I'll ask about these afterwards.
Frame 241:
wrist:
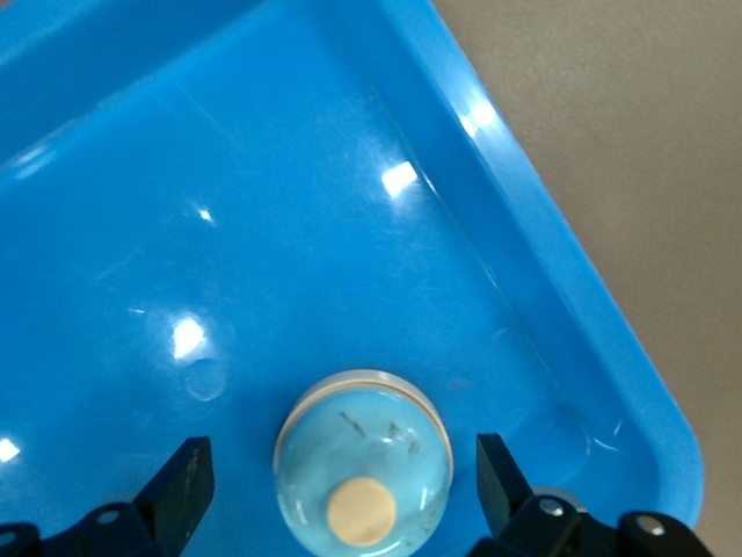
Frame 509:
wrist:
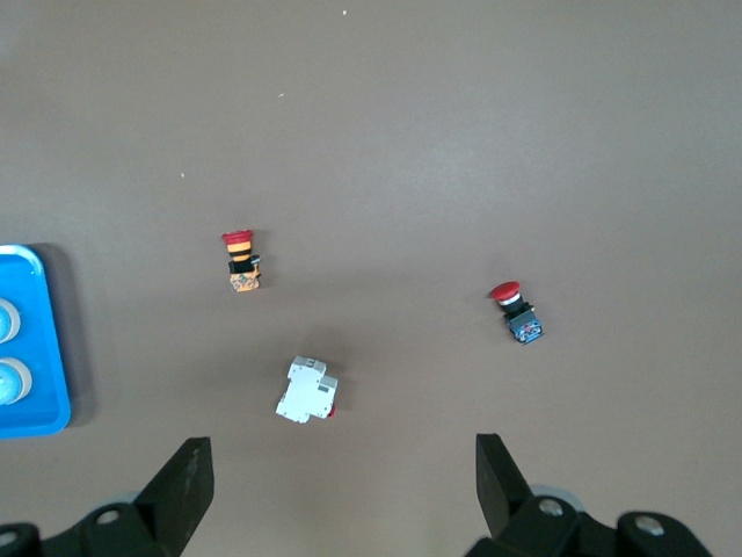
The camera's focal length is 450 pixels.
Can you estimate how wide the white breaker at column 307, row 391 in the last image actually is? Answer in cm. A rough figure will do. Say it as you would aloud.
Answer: six centimetres
